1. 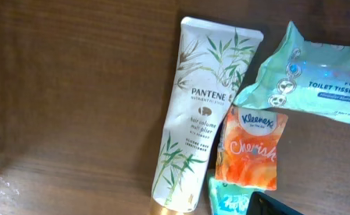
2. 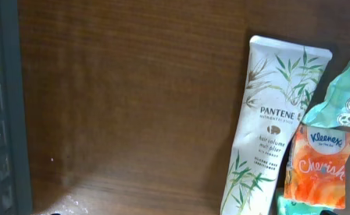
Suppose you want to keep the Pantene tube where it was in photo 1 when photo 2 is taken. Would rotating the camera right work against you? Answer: no
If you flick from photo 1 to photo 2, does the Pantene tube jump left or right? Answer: right
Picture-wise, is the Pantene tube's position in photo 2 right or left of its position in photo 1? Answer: right
